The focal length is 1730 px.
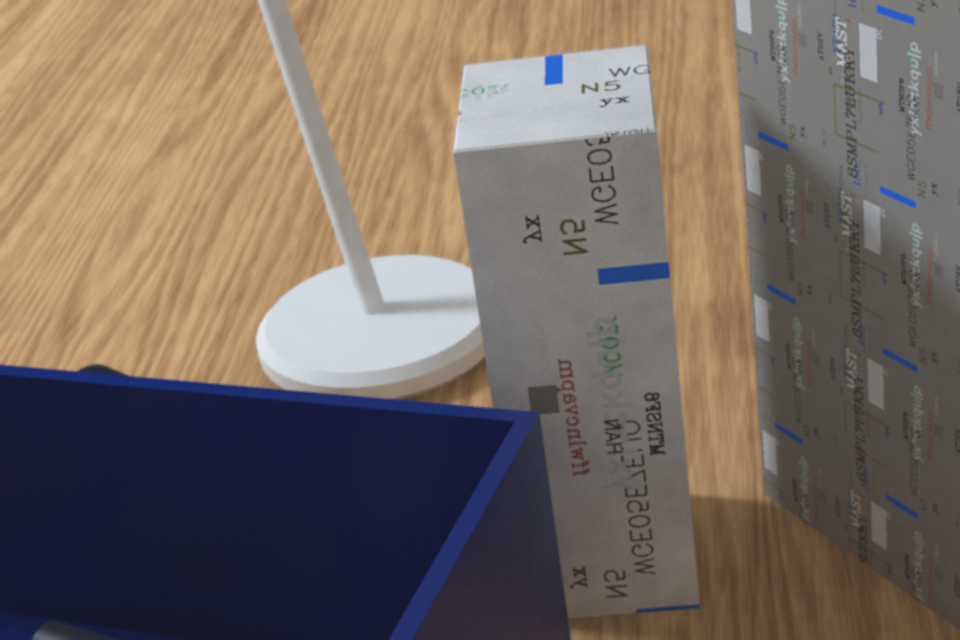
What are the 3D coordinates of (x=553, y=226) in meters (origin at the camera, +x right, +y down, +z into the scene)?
(0.024, -0.031, 0.568)

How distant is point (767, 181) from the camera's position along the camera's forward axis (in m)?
0.619

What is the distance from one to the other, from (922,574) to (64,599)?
32.8 cm

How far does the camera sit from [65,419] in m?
0.628

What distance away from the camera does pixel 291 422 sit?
590mm

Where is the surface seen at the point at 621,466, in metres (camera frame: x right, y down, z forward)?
(0.050, 0.052, 0.616)

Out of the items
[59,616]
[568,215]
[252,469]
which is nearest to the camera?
[568,215]

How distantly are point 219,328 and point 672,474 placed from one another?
337 millimetres

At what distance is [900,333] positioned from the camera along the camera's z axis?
584mm

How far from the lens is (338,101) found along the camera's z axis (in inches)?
44.11

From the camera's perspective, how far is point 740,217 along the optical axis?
0.910 m

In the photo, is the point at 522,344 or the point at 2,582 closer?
the point at 522,344

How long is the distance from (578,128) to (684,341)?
0.892ft

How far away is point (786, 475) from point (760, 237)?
10.4cm

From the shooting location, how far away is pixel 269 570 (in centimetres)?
63.2

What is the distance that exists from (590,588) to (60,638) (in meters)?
0.195

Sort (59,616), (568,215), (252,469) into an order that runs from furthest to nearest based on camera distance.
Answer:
1. (59,616)
2. (252,469)
3. (568,215)

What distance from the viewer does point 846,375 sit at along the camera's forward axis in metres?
0.621

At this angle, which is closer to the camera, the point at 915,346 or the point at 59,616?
the point at 915,346

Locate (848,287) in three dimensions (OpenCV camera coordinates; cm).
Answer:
(12.7, -1.1, 60.0)

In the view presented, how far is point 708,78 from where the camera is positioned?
3.519 feet

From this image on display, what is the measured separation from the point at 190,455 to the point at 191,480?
11mm

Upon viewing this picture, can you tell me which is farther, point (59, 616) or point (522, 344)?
point (59, 616)
